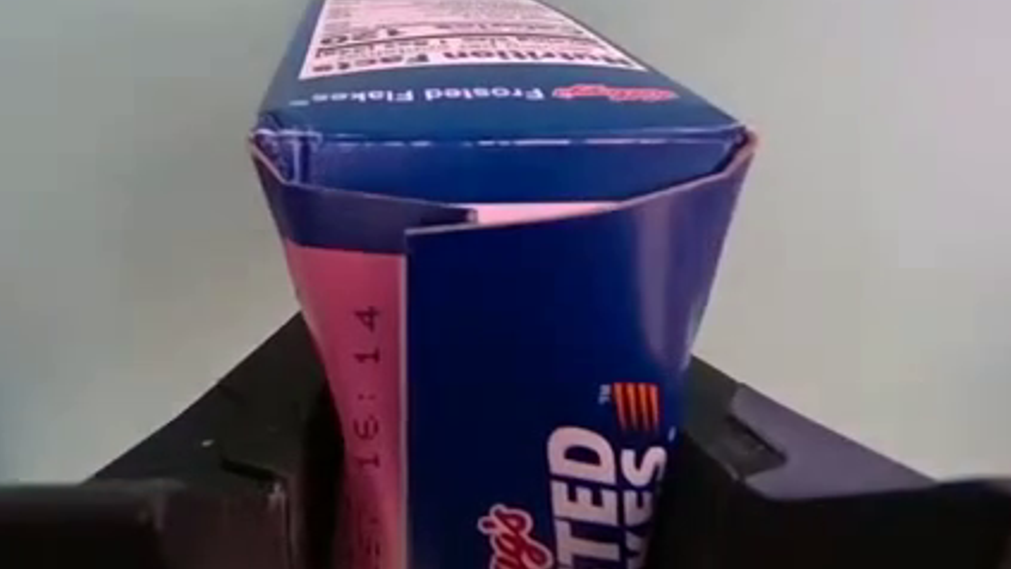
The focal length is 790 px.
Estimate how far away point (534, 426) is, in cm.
6.4
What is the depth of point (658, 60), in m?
0.204
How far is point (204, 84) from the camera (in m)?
0.198
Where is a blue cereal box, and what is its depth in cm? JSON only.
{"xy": [510, 271], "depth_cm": 6.0}
